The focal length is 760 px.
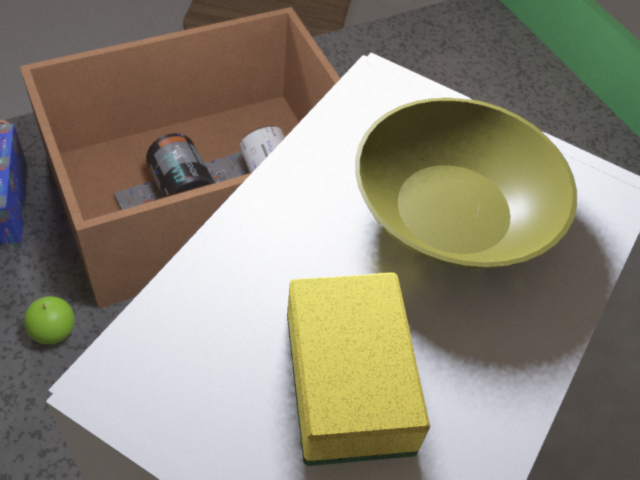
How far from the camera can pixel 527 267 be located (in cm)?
45.3

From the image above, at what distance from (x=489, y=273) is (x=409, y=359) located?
103 mm

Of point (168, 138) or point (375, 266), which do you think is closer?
point (375, 266)

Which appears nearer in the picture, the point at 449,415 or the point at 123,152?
the point at 449,415

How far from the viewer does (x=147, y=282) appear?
39.74 inches

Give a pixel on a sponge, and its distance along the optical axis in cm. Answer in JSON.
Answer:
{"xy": [354, 370], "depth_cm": 36.5}

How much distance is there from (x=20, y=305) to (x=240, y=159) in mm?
381

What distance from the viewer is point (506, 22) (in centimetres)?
145.2

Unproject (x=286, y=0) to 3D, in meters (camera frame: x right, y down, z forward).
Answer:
(-0.098, -0.698, 2.223)

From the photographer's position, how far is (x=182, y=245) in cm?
98.0

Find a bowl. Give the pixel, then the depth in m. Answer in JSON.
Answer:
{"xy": [465, 183], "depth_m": 0.483}

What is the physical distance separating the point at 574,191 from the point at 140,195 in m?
0.782

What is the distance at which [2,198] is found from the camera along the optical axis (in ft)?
3.262

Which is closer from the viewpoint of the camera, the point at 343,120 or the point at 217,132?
the point at 343,120

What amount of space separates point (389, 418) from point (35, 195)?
2.937 ft

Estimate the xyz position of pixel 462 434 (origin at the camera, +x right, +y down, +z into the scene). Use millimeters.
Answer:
(72, 98, 386)

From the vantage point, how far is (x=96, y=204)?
3.636 ft

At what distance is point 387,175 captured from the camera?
47.3cm

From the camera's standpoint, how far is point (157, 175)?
1.060 metres
